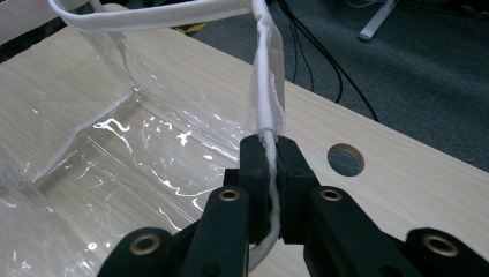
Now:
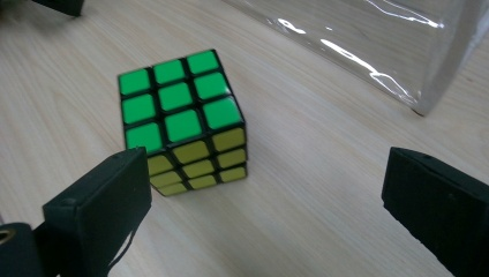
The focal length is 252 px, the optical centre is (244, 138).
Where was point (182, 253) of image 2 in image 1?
out of view
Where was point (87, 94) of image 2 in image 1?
out of view
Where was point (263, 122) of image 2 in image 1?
out of view
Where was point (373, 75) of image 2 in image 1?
out of view
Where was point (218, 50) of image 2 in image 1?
out of view
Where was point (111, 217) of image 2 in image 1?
on the gripper
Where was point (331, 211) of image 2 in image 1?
out of view
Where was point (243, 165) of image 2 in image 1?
out of view
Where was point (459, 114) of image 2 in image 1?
out of view
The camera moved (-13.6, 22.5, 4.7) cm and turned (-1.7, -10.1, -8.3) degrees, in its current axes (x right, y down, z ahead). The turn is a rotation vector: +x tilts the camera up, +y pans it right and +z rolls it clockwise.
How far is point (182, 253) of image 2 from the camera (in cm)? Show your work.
In image 1: out of view, so can't triangulate
Depth by eye: about 14.1 cm
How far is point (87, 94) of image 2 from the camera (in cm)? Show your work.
In image 1: out of view, so can't triangulate
Depth by eye: about 20.7 cm
